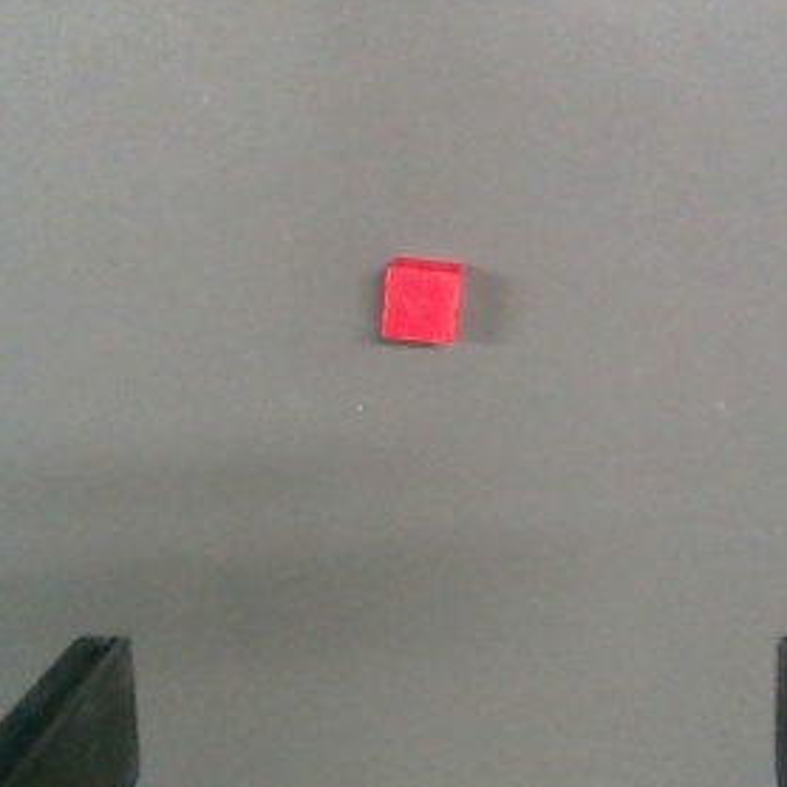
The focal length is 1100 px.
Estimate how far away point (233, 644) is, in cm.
60.2
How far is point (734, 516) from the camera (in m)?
0.591
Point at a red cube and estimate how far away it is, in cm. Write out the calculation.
Location: (420, 287)
Edges: (418, 340), (425, 262)
Size in pixels = sqrt((425 - 418)^2 + (340 - 262)^2) = 78 px
Actual size: about 4.0 cm
Depth = focal length * actual size / size in pixels = 1100 * 4.0 / 78 = 56.4 cm
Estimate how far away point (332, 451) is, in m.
0.586
